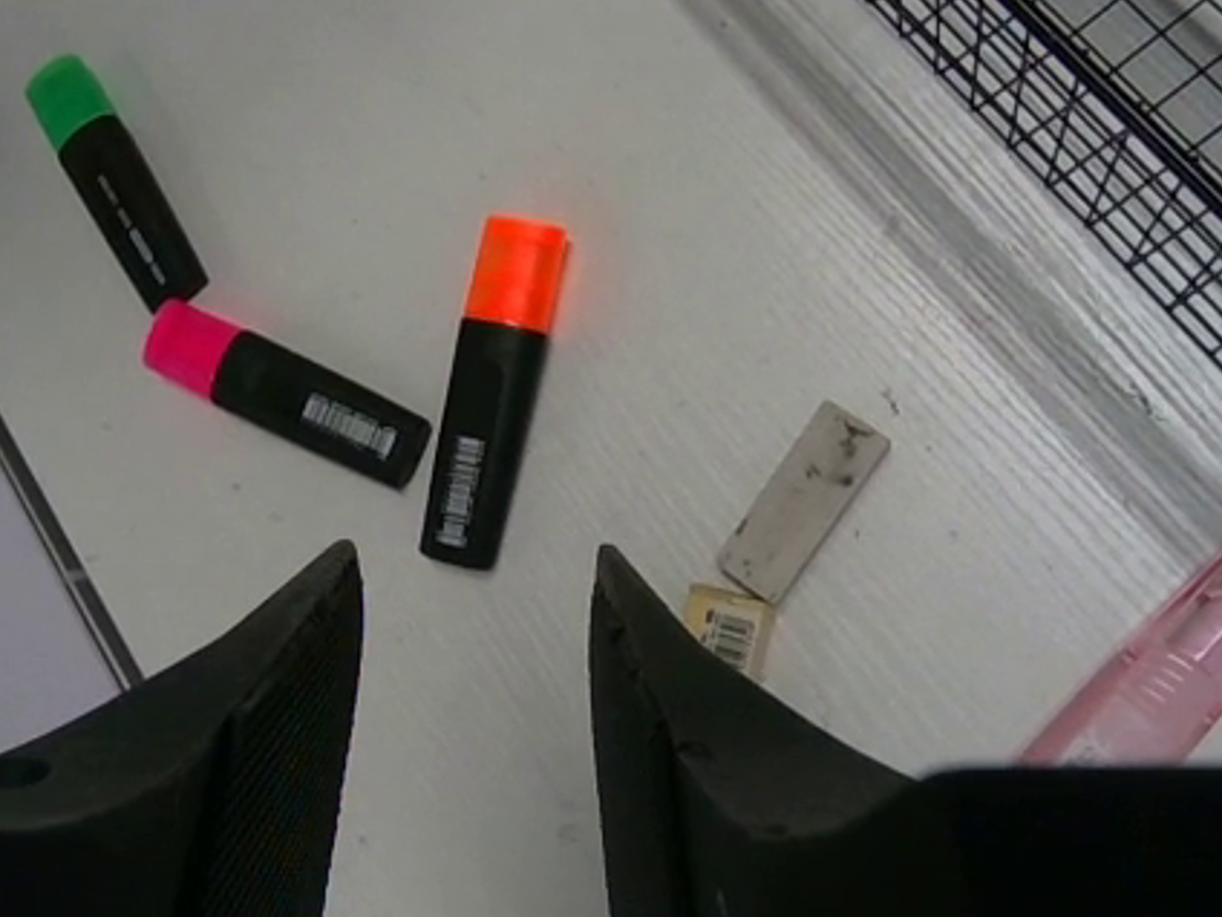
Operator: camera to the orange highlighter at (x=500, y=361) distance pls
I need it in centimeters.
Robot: It's roughly 33.5 cm from the lens.
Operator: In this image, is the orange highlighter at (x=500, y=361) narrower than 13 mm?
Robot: No.
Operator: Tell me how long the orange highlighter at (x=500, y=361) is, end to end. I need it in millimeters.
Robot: Around 105 mm, longest side.
